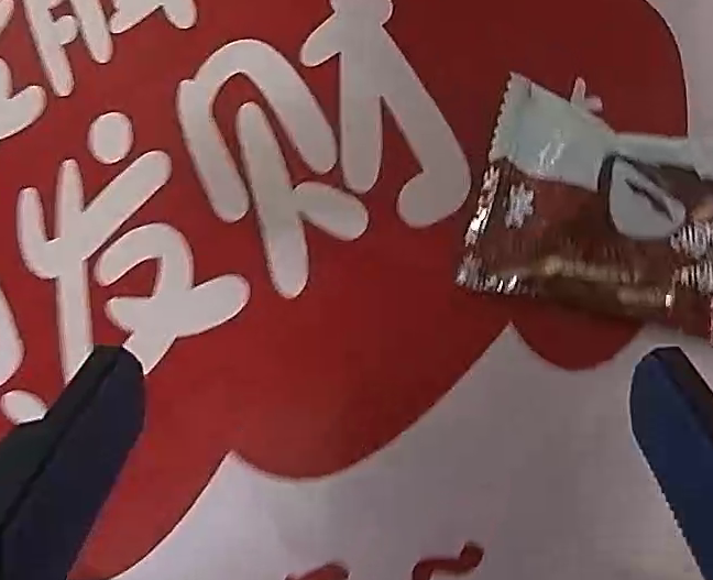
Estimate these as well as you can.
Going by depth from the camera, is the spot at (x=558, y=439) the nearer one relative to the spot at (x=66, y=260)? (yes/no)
Yes
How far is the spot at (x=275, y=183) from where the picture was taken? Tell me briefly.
The depth of the spot at (x=275, y=183) is 7.1 in.
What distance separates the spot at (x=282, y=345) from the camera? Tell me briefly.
In camera coordinates, the spot at (x=282, y=345) has a depth of 7.0 in.
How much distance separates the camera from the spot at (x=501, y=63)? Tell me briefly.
The spot at (x=501, y=63) sits 6.6 in from the camera.
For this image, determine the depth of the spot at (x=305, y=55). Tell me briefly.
The estimated depth of the spot at (x=305, y=55) from the camera is 7.1 in.
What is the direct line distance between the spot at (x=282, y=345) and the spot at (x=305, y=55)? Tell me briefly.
Straight-line distance, the spot at (x=282, y=345) to the spot at (x=305, y=55): 3.1 in.
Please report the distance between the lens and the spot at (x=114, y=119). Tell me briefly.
The distance from the camera to the spot at (x=114, y=119) is 7.6 in.
